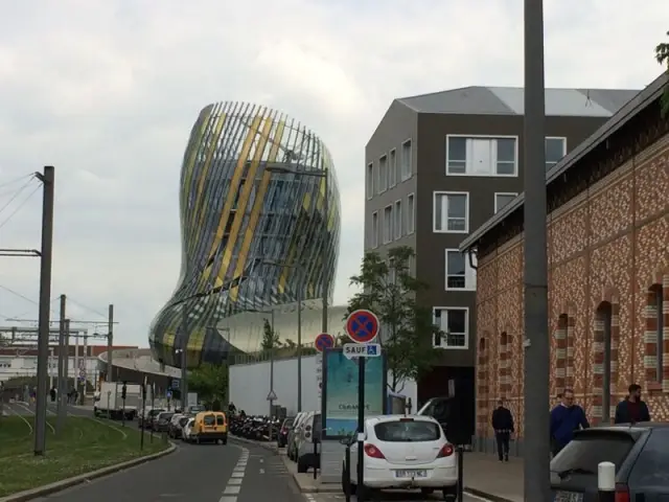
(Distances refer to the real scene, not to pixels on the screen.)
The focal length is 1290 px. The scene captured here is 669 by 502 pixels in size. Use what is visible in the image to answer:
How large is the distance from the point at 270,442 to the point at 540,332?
53942 millimetres

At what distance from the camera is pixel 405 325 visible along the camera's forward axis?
5228cm

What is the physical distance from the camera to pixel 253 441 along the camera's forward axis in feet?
249

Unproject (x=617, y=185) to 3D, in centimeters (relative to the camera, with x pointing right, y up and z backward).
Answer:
(643, 149, -2936)

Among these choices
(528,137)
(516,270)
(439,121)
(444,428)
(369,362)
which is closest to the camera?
(528,137)

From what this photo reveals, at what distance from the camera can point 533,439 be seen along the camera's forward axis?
13008 millimetres

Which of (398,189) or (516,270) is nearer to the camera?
(516,270)

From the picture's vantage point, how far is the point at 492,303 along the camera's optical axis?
46.1 metres

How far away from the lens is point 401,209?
66438 millimetres

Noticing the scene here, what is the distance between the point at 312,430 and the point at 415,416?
11992 millimetres

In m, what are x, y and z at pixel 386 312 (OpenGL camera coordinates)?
(2.08, -2.46, -51.97)

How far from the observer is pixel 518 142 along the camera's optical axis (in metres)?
64.2

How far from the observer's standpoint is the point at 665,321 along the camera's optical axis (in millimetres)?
25906

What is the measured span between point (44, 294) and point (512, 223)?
15.0 meters

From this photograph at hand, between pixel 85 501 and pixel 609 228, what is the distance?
13.9 meters

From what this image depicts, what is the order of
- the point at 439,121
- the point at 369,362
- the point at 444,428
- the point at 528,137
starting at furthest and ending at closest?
the point at 439,121
the point at 444,428
the point at 369,362
the point at 528,137

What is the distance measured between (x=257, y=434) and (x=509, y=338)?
3581 cm

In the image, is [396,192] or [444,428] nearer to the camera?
[444,428]

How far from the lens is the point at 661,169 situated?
2584cm

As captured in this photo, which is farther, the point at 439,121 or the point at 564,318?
the point at 439,121

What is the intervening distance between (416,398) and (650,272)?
39.1 metres

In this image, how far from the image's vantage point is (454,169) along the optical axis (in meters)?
64.4

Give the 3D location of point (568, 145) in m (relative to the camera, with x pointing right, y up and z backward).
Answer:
(11.75, 5.28, -64.88)
